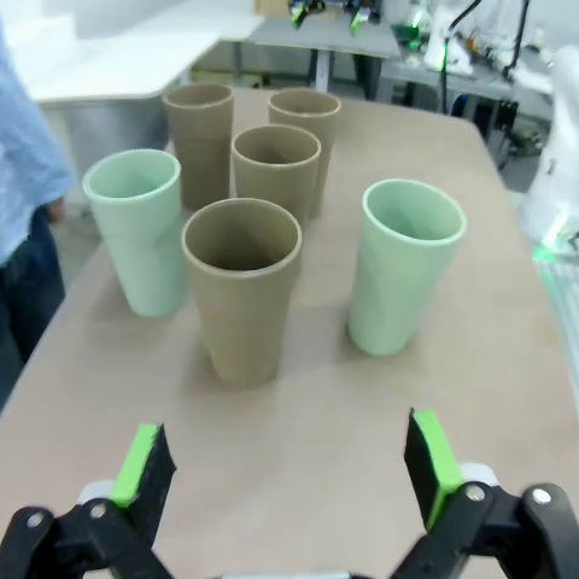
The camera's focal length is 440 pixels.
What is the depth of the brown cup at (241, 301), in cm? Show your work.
True size: about 18.1 cm
Edge pixels: (241, 199), (241, 384)
Size in the image = 384 - 199 = 185 px
Depth = focal length * true size / size in the image = 440 * 18.1 / 185 = 43.0 cm
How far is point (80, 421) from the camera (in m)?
0.40
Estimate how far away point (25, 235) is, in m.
0.62
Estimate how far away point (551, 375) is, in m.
0.47
